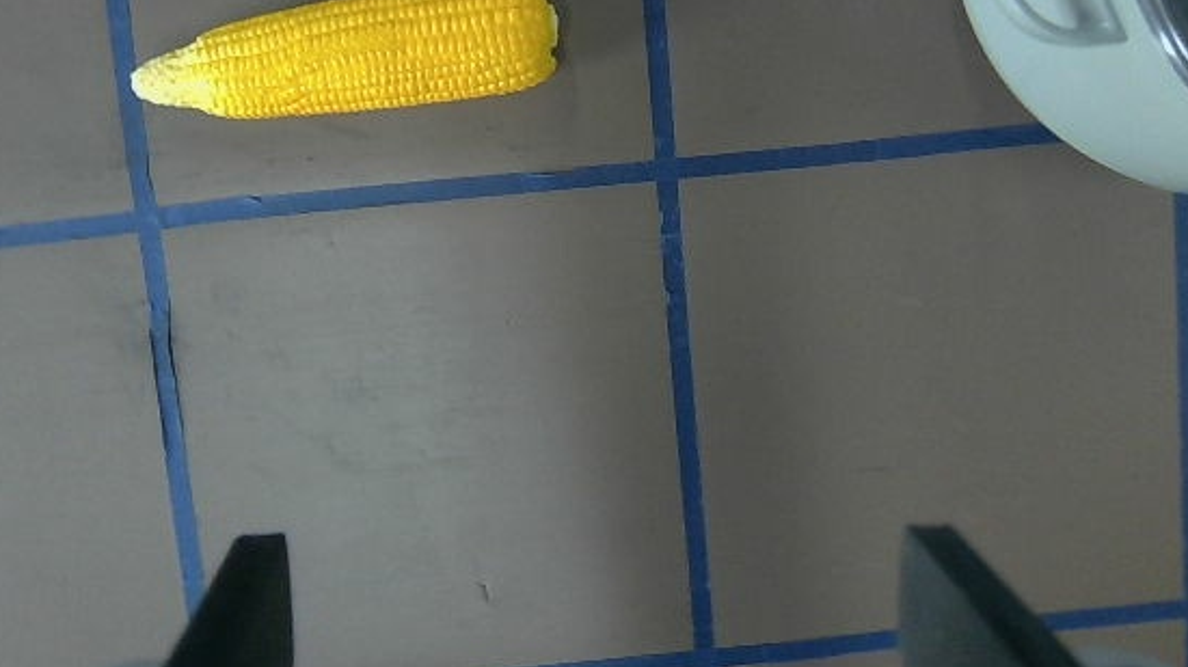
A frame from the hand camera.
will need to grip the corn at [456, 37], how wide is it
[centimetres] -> 4.5 centimetres
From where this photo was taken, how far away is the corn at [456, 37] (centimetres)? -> 40.6 centimetres
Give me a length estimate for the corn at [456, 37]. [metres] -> 0.181 metres
